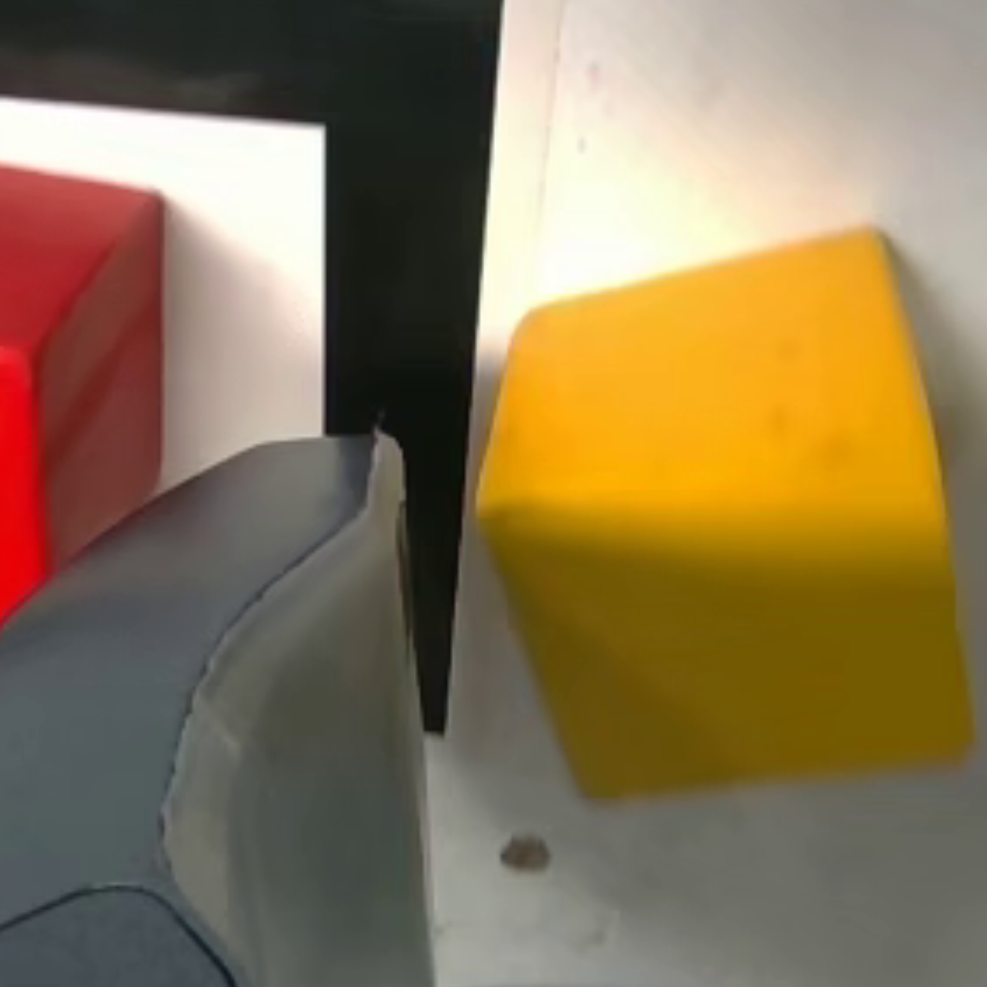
- How wide is the yellow cube @ (712, 505) from the gripper's point of view in m? No need to be exact.
- 0.04 m
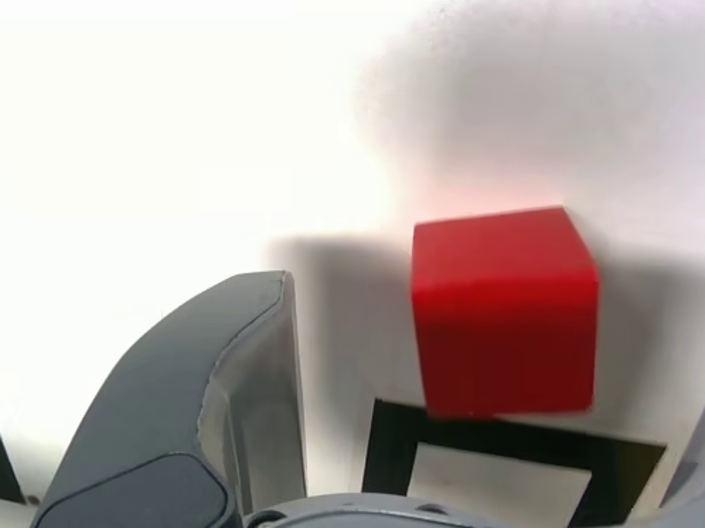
- How wide is the red cube @ (504, 283) from the gripper's point of view in m? No need to be exact.
- 0.04 m
